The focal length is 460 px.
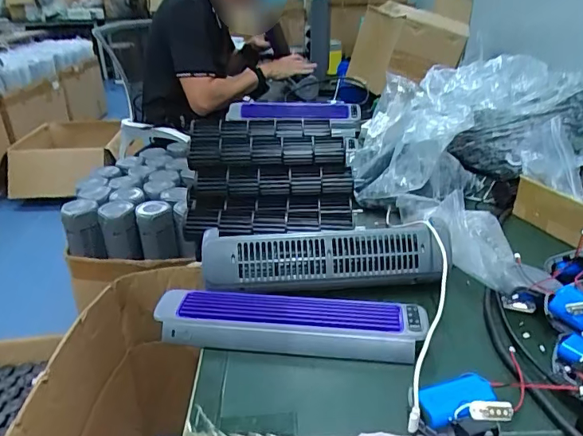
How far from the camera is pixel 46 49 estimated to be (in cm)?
246.6

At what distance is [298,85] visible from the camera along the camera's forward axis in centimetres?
125.3

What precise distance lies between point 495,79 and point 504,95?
3.3cm

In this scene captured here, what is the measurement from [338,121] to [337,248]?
41.1 cm

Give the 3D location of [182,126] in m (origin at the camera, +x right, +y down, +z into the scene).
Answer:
(-0.310, -0.262, 1.324)

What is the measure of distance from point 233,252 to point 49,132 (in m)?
2.182

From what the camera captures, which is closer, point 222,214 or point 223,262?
point 223,262

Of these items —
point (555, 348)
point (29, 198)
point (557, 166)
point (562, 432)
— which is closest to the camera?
point (562, 432)

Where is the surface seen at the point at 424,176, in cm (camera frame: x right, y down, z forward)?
(20.3, -6.4, 70.9)

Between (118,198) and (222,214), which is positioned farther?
(118,198)

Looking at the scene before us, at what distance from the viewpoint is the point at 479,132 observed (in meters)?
0.868

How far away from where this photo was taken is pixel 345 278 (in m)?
0.565

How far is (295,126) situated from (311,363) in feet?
1.233

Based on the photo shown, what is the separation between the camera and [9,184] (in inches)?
81.40

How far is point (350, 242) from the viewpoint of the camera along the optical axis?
572mm

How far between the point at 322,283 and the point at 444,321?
14.6 centimetres

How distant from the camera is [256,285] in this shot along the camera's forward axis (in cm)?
55.4

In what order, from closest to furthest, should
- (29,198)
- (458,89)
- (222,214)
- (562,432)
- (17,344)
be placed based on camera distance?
1. (562,432)
2. (222,214)
3. (458,89)
4. (17,344)
5. (29,198)

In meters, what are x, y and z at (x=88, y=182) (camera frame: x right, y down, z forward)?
(-0.472, -0.082, 1.076)

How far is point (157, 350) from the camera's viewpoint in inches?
39.68

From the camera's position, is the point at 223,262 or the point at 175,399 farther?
the point at 175,399

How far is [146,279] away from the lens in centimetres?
95.1

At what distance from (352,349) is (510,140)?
566 mm
